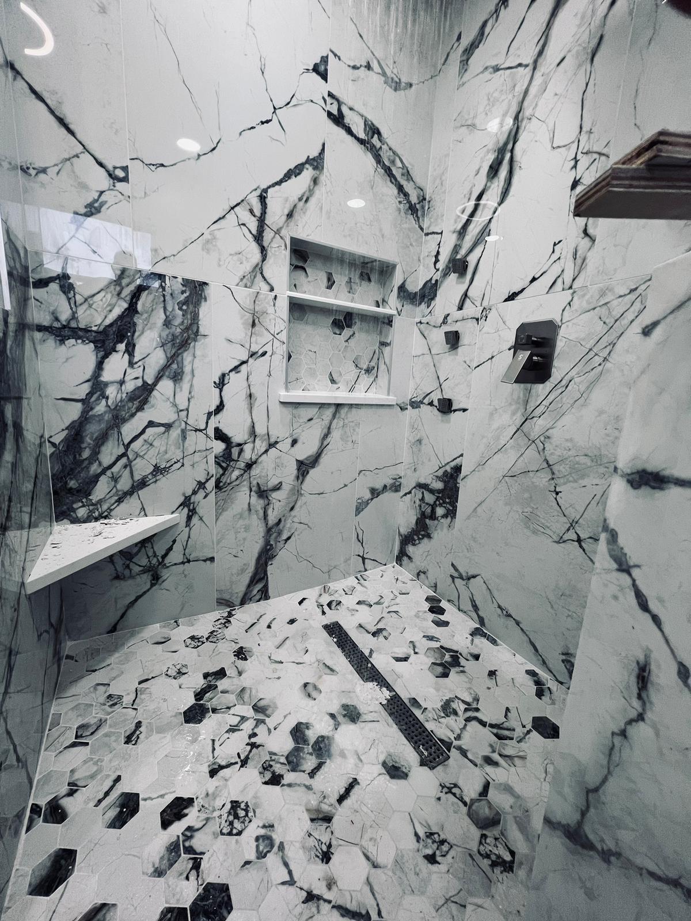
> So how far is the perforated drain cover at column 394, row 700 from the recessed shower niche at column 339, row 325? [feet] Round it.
~4 feet.
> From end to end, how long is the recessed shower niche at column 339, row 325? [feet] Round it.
~2 feet.
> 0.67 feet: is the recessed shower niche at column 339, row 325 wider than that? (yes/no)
Yes.
